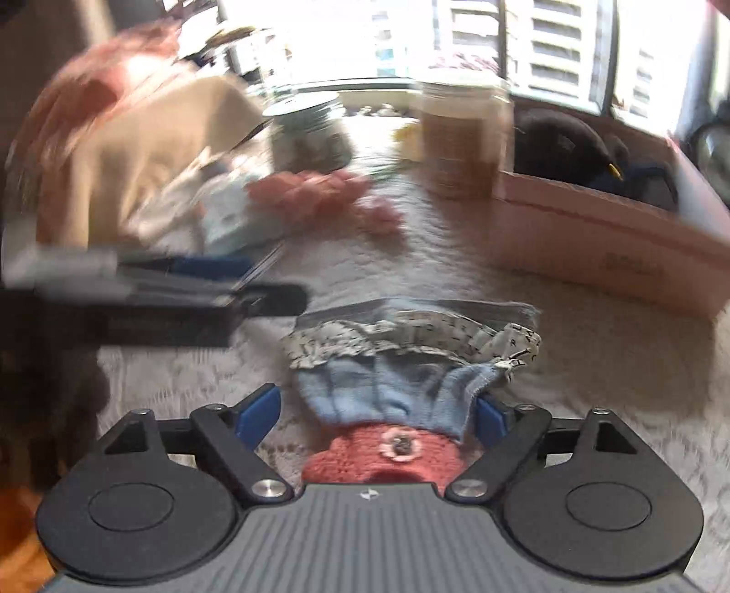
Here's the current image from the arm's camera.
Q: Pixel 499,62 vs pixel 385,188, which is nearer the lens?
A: Pixel 385,188 is in front.
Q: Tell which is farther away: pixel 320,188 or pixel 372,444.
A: Pixel 320,188 sits farther back.
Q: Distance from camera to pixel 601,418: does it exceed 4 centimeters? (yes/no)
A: Yes.
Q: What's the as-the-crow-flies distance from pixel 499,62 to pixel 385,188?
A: Estimated: 203.9 centimeters.
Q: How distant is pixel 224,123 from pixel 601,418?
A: Around 49.9 centimeters.
